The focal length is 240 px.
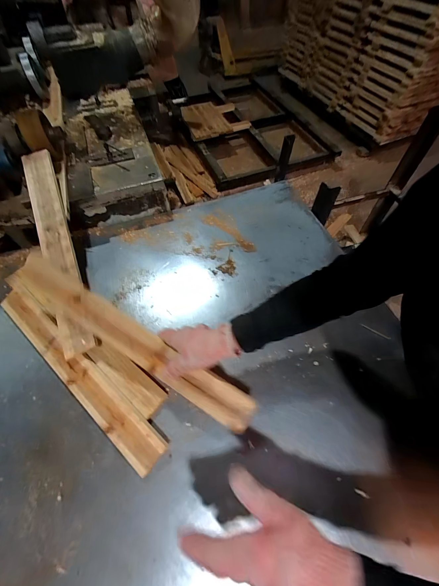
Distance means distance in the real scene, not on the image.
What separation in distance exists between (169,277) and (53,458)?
0.406m

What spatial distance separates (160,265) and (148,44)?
2.932 ft

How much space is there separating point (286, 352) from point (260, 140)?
225.6 centimetres

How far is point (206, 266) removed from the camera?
62.3 cm

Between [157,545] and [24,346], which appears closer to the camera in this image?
[157,545]

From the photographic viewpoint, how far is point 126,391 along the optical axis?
1.499ft

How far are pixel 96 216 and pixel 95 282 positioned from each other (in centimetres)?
20.5

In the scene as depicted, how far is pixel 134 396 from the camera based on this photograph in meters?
0.452

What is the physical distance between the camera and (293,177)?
6.286 feet

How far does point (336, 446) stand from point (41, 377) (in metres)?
0.567

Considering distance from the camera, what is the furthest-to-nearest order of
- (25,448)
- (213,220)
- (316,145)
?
(316,145), (213,220), (25,448)

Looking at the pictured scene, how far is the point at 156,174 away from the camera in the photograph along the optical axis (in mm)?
676

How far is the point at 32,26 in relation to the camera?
916 mm

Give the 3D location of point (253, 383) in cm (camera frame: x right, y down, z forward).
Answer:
(6.6, 17.7, 47.5)

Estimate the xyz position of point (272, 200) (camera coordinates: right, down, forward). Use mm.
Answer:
(159, -278, 737)

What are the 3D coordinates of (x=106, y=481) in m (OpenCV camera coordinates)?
(-0.188, 0.315, 0.408)

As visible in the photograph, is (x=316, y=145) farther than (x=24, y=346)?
Yes

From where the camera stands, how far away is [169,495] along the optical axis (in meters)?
0.395

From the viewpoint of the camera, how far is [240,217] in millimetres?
711

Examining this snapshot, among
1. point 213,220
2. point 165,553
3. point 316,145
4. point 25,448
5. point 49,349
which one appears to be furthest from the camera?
point 316,145

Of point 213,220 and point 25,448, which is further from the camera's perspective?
point 213,220

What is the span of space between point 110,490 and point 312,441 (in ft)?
1.144

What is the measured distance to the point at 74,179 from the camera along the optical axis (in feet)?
2.102
